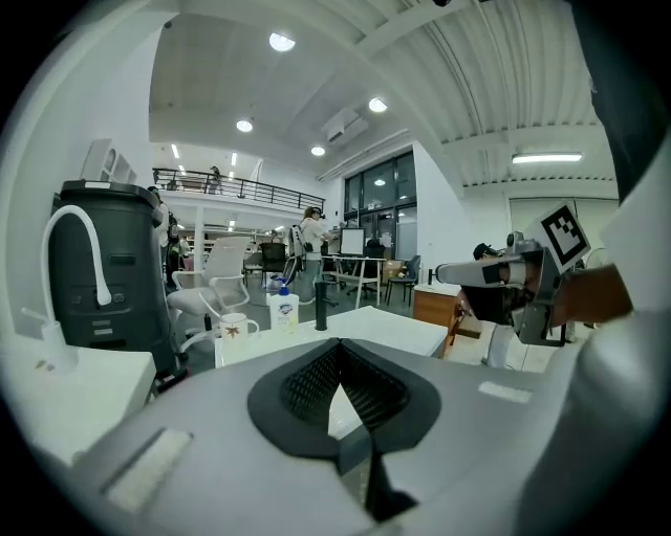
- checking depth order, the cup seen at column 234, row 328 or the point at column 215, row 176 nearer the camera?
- The cup seen at column 234, row 328
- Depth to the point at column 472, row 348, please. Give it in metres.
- 1.486 m
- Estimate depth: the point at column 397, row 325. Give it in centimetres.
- 60.0 cm
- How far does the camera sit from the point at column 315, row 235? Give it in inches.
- 90.5 in
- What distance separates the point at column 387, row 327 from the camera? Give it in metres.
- 0.589 m
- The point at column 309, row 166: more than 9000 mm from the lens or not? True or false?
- False
